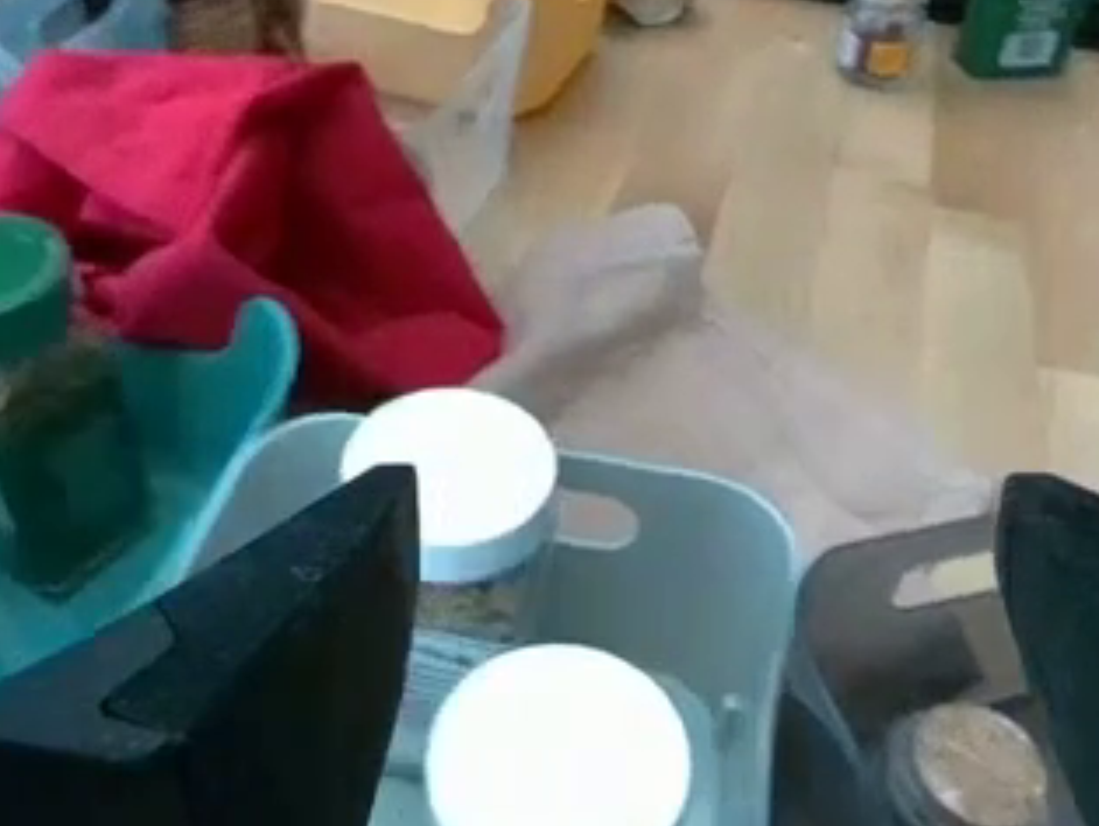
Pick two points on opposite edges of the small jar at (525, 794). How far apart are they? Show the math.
Physical size ≈ 4.4 cm
Edges: (428, 794), (687, 794)
Size in pixels = 687 - 428 = 259 px
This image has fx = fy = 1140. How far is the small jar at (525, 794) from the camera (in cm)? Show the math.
Depth = focal length · physical size / size in pixels = 1140 · 4.4 / 259 = 19.4 cm
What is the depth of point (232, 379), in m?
0.359
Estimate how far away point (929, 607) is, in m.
0.297
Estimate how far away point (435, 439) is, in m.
0.251
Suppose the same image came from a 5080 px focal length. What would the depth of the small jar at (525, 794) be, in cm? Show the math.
Depth = focal length · physical size / size in pixels = 5080 · 4.4 / 259 = 86.3 cm
